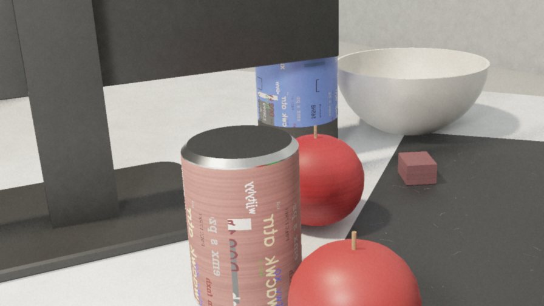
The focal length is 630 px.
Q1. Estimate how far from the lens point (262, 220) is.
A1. 374 mm

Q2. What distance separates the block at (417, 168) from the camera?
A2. 588 mm

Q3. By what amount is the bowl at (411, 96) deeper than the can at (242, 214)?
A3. 300 mm

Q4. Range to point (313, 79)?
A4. 634 mm

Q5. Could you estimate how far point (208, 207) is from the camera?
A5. 374 mm

